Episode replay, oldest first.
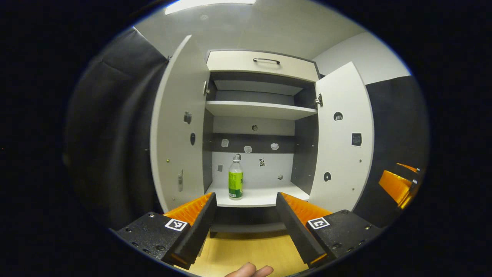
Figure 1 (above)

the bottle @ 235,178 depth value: 45.9 centimeters.
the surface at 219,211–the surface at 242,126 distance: 57.7 centimeters.
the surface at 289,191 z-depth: 54.7 centimeters.
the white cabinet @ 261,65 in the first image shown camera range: 40.9 centimeters.
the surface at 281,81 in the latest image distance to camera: 47.4 centimeters.
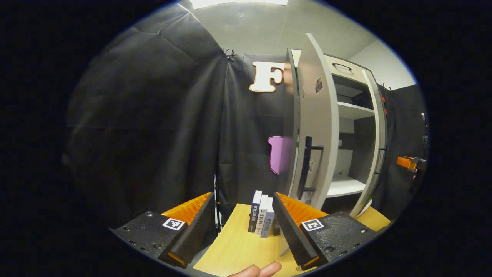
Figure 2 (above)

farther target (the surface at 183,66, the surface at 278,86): The surface at 278,86.
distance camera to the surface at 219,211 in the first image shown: 58.4 centimeters.
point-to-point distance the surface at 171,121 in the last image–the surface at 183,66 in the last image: 26.3 centimeters.
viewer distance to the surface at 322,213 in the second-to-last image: 7.8 centimeters.
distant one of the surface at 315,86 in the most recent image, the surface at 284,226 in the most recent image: The surface at 315,86 in the most recent image.
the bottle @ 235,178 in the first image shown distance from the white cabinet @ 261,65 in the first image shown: 52.7 centimeters.
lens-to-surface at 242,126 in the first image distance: 68.1 centimeters.
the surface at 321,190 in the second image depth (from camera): 16.7 centimeters.
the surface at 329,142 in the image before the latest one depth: 36.7 centimeters.
